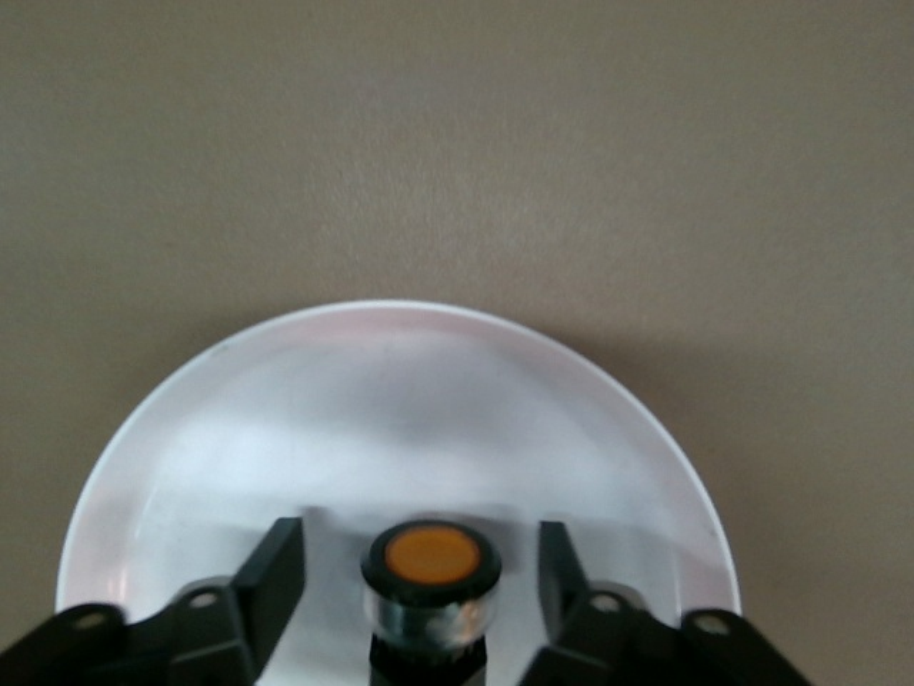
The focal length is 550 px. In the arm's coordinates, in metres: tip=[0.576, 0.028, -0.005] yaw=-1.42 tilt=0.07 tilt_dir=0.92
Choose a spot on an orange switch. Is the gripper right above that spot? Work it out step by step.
Orange switch: pixel (430, 573)
Going straight down, the gripper lands at: (424, 546)
Offset right in the image ≈ 0.004 m
Offset up in the image ≈ 0.002 m
Image right, in the arm's axes = (cos(yaw), sin(yaw)) = (cos(-1.42), sin(-1.42)) = (0.150, -0.989)
Image up, in the arm's axes = (-sin(yaw), cos(yaw)) = (0.989, 0.150)
Move = offset right × image right + offset up × image up = 0.004 × (0.150, -0.989) + 0.002 × (0.989, 0.150) = (0.003, -0.004) m
Target = tip + move = (0.576, 0.028) + (0.003, -0.004) = (0.579, 0.024) m
Length of the move = √(0.003² + (-0.004)²) = 0.005 m
Lined up (within 0.02 m)? 0.005 < 0.02, so yes
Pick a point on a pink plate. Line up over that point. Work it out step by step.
Pink plate: pixel (357, 386)
Going straight down, the gripper lands at: (424, 546)
Offset right in the image ≈ -0.017 m
Offset up in the image ≈ 0.048 m
Image right, in the arm's axes = (cos(yaw), sin(yaw)) = (cos(-1.42), sin(-1.42)) = (0.150, -0.989)
Image up, in the arm's axes = (-sin(yaw), cos(yaw)) = (0.989, 0.150)
Move = offset right × image right + offset up × image up = -0.017 × (0.150, -0.989) + 0.048 × (0.989, 0.150) = (0.045, 0.024) m
Target = tip + move = (0.576, 0.028) + (0.045, 0.024) = (0.621, 0.052) m
Length of the move = √(0.045² + 0.024²) = 0.051 m
Lined up before the move (within 0.02 m)? 0.051 ≥ 0.02, so no
